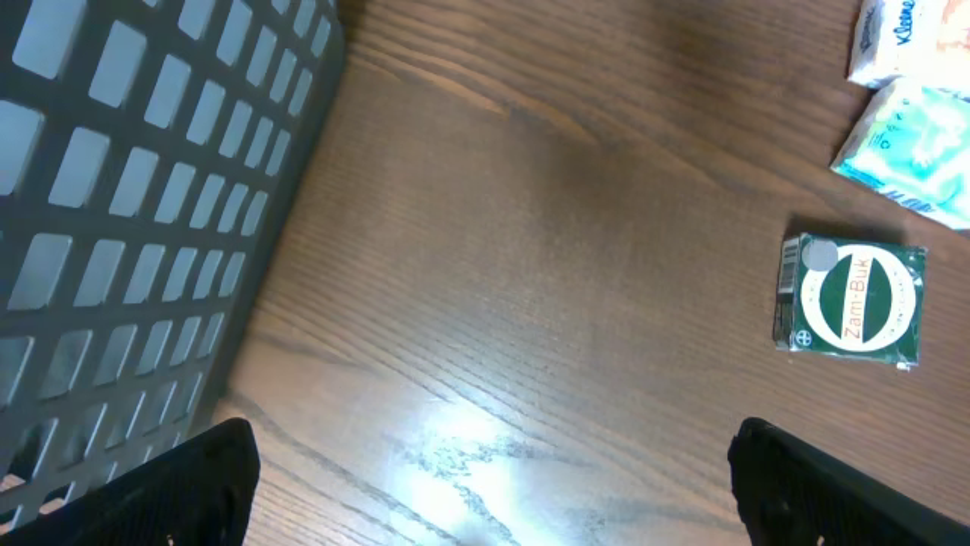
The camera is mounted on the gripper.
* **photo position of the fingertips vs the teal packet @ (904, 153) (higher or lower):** lower
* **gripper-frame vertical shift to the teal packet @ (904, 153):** up: 17 mm
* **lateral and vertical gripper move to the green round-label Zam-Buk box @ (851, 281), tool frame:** right: 191 mm, then down: 44 mm
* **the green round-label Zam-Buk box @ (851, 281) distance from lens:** 256 mm
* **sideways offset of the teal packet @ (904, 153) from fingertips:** right: 217 mm
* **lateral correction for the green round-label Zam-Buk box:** right: 191 mm
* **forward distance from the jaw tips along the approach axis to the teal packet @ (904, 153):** 185 mm
